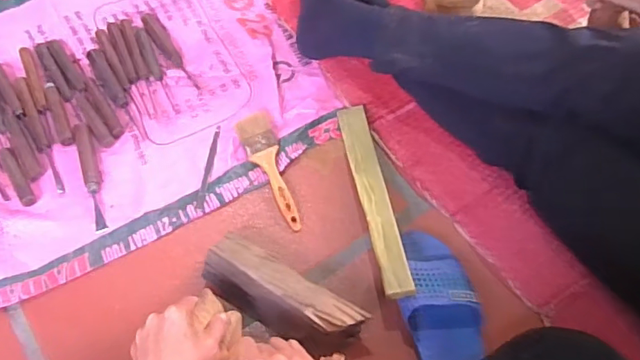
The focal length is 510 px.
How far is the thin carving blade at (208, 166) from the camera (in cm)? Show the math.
Edges: (219, 128), (200, 203)
Actual size ≈ 10.8 cm
Apparent size = √((219 − 200)² + (203 − 128)²) = 77 px
Depth = focal length × actual size ÷ apparent size = 510 × 10.8 ÷ 77 = 71.5 cm
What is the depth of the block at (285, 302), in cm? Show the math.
Edges: (207, 254), (350, 342)
Actual size ≈ 20.0 cm
Apparent size = √((350 − 207)² + (342 − 254)²) = 168 px
Depth = focal length × actual size ÷ apparent size = 510 × 20.0 ÷ 168 = 60.7 cm
